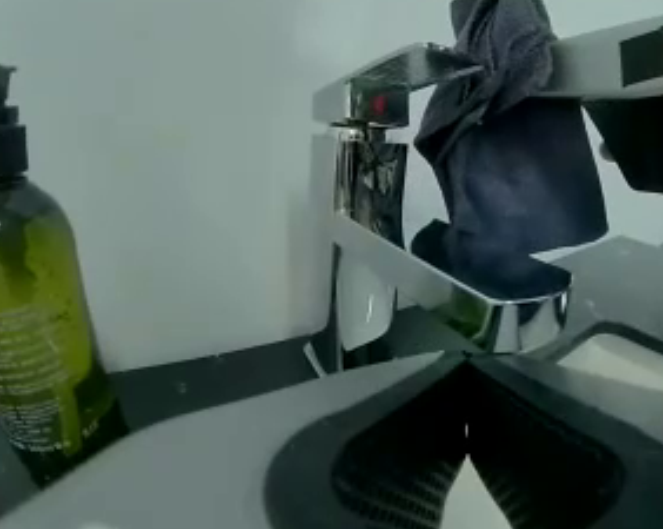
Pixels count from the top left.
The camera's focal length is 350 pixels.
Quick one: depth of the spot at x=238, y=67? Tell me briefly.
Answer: About 20.2 centimeters.
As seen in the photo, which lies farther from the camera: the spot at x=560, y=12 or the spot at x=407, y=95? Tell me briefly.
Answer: The spot at x=560, y=12 is further.
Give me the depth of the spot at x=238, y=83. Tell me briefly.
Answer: Its depth is about 20.6 centimeters.
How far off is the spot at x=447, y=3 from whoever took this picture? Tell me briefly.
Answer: Maybe 22.5 centimeters.
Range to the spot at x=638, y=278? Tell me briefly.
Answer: Its depth is about 31.1 centimeters.
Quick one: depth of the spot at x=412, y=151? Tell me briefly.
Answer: It's about 26.5 centimeters away.
